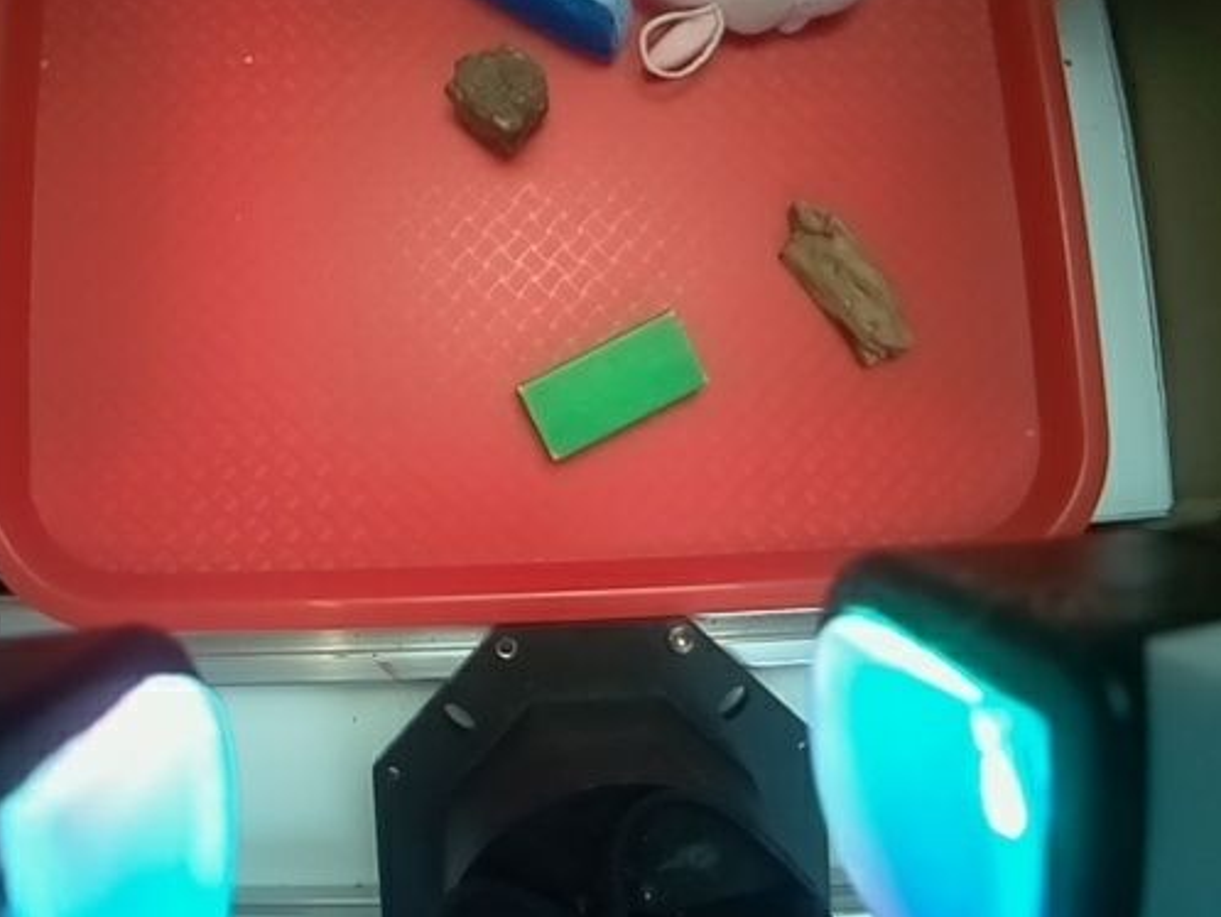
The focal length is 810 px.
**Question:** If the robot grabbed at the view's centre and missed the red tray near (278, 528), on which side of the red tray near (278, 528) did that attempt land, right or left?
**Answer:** right

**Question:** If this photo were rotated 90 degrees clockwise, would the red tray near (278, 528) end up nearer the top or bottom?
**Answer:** top

